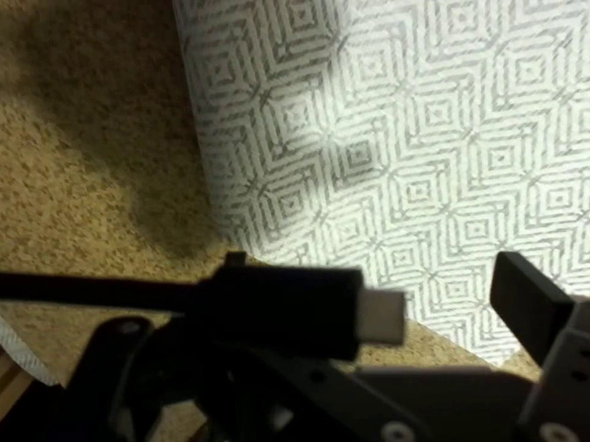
**Question:** What's the camera depth reading for pixel (39, 85)? Round it. Spell it out.
**Answer:** Thirty-eight centimetres.

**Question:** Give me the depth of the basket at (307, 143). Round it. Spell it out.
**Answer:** Not in frame.

**Question:** Locate a grey-white patterned mat with one point.
**Answer:** (444, 135)

**Question:** farther from camera: pixel (32, 83) or pixel (509, 294)?
**Answer:** Pixel (32, 83).

